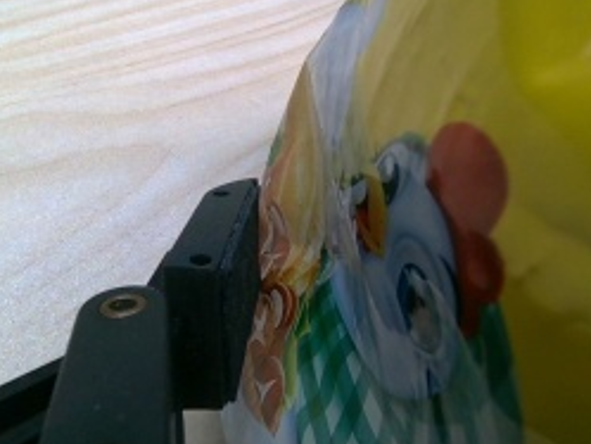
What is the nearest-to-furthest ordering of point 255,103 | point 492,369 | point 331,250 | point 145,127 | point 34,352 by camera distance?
point 492,369
point 331,250
point 34,352
point 145,127
point 255,103

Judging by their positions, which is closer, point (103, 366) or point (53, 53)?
point (103, 366)

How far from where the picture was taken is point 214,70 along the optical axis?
0.185 meters

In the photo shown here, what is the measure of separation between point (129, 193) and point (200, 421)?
6.6 cm

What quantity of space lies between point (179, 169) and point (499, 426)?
0.406 ft

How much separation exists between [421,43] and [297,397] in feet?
0.194

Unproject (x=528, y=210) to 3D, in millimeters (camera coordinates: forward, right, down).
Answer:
(46, 21, -1)

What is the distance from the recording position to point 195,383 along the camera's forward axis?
0.270ft

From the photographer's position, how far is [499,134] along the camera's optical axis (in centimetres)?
4.8

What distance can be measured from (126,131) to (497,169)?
0.429ft

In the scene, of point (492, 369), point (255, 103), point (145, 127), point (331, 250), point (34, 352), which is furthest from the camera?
point (255, 103)

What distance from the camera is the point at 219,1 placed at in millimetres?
209

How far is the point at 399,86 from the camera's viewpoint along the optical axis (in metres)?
0.063

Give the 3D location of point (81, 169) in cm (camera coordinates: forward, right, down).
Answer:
(14.5, -5.8, -1.4)

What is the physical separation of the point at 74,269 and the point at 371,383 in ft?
0.283

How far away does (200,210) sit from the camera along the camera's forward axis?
0.098 metres

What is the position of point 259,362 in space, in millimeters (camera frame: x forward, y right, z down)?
(99, -7, 27)

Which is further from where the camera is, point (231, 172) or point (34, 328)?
point (231, 172)

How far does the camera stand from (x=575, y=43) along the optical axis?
0.042 metres

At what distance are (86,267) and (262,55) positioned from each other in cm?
10.9

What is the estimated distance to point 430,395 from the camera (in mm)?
59

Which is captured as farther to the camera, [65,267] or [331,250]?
[65,267]

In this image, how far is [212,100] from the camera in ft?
0.579
